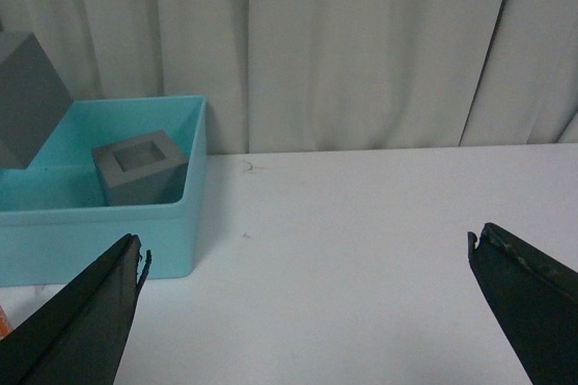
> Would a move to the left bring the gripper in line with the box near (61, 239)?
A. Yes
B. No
A
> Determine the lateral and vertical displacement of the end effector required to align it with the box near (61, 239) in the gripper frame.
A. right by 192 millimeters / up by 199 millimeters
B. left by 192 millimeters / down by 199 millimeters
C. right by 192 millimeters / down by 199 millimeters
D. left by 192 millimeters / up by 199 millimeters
B
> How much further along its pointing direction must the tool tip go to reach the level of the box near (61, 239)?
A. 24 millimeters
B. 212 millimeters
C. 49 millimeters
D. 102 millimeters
B
